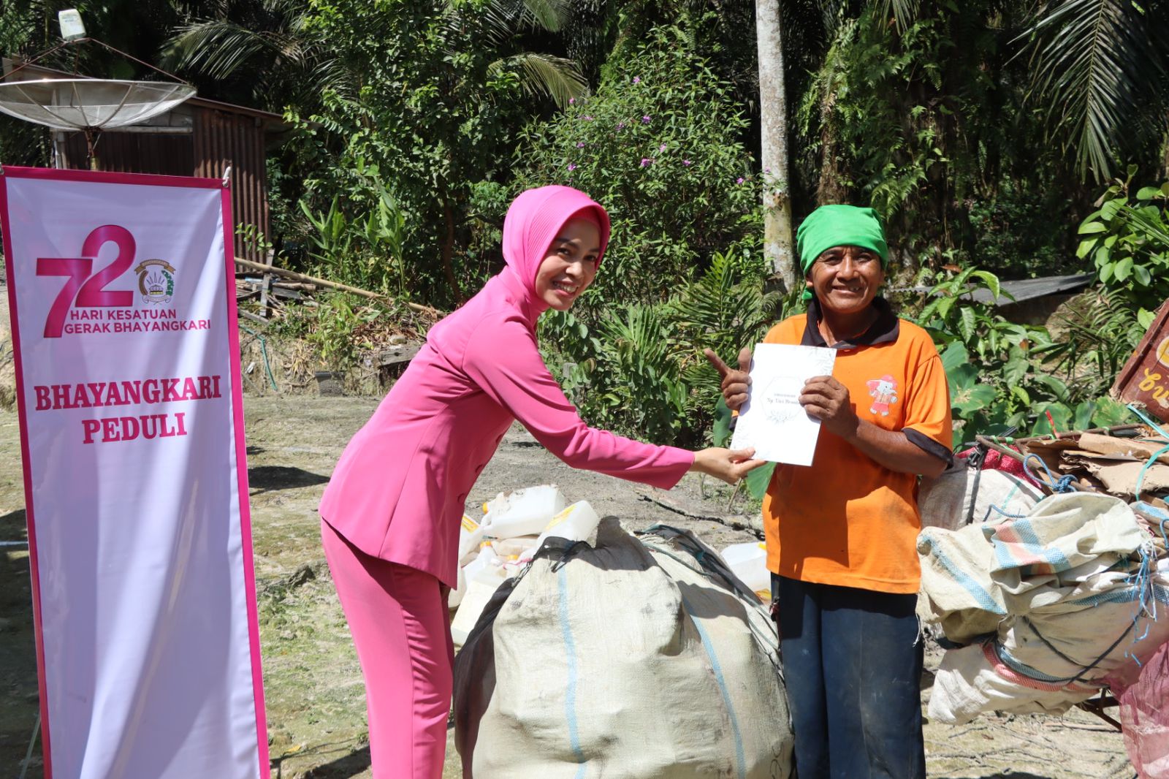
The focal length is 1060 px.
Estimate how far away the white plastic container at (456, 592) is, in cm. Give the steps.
Opposite edges: (464, 569), (449, 609)
Real size ~ 14.4 cm
Size in pixels = sqrt((464 - 449)**2 + (609 - 569)**2) = 43 px
Distance from the camera = focal length * real size / size in pixels = 1060 * 14.4 / 43 = 355.0 cm
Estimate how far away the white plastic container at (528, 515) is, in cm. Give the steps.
Opposite edges: (481, 519), (565, 506)
Real size ~ 31.1 cm
Size in pixels = sqrt((565 - 481)**2 + (519 - 506)**2) = 85 px
Distance from the camera = focal length * real size / size in pixels = 1060 * 31.1 / 85 = 387.8 cm
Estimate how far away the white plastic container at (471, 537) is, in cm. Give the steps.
Opposite edges: (467, 514), (463, 566)
Real size ~ 19.1 cm
Size in pixels = sqrt((467 - 463)**2 + (566 - 514)**2) = 52 px
Distance from the camera = focal length * real size / size in pixels = 1060 * 19.1 / 52 = 389.3 cm
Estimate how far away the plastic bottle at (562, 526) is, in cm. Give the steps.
Opposite edges: (520, 560), (591, 505)
Real size ~ 28.5 cm
Size in pixels = sqrt((591 - 520)**2 + (560 - 505)**2) = 90 px
Distance from the camera = focal length * real size / size in pixels = 1060 * 28.5 / 90 = 335.7 cm
